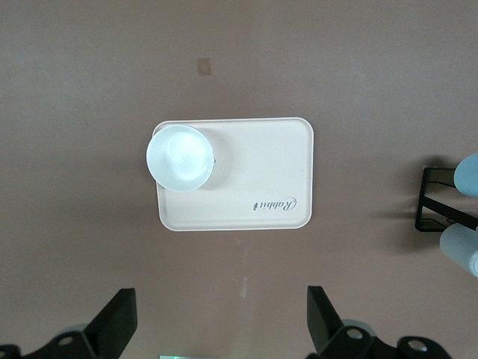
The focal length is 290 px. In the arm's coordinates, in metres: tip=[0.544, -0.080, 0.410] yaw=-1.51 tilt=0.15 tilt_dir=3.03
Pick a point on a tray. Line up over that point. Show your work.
Tray: pixel (258, 188)
Going straight down, the gripper lands at: (241, 164)
Offset right in the picture ~ 0.032 m
Offset up in the picture ~ -0.050 m
Picture right, in the arm's axes = (cos(yaw), sin(yaw)) = (cos(-1.51), sin(-1.51)) = (0.061, -0.998)
Picture up, in the arm's axes = (-sin(yaw), cos(yaw)) = (0.998, 0.061)
Move = offset right * picture right + offset up * picture up = 0.032 * (0.061, -0.998) + (-0.050) * (0.998, 0.061) = (-0.048, -0.035) m
New position = tip + move = (0.544, -0.080) + (-0.048, -0.035) = (0.496, -0.115) m
Length of the move = sqrt((-0.048)**2 + (-0.035)**2) = 0.059 m
Already lined up (within 0.02 m)? 0.059 >= 0.02, so no
